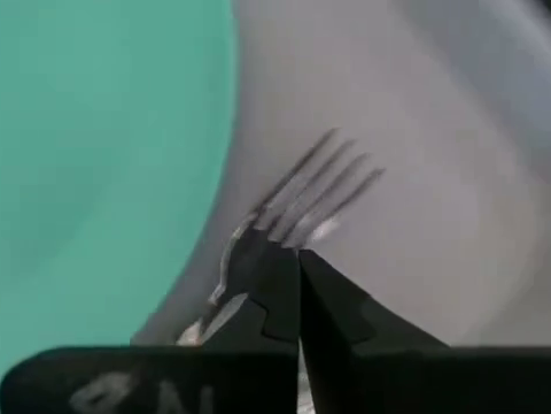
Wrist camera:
Looking at this photo, what's the depth of the surface at x=157, y=32, in centimetres?
Approximately 12.6 cm.

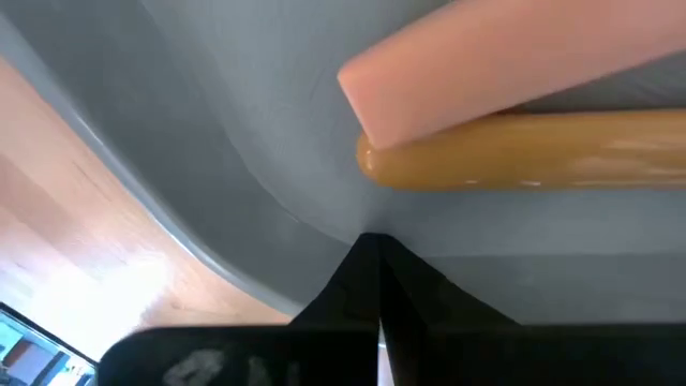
Looking at this photo, what's the depth of the surface at x=270, y=328, in centimetres?
Approximately 3.5 cm.

